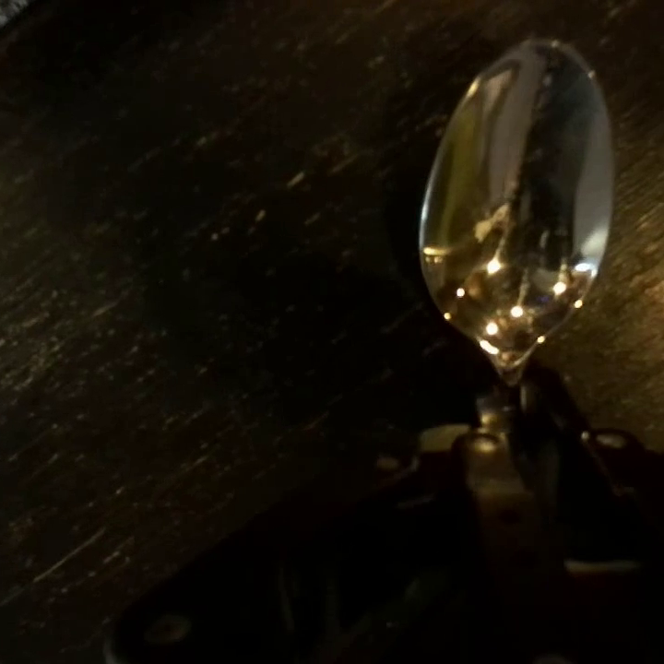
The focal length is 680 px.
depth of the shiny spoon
Measured from the camera, the shiny spoon is 14.9 cm away.

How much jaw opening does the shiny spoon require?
The shiny spoon measures 4.2 cm across.

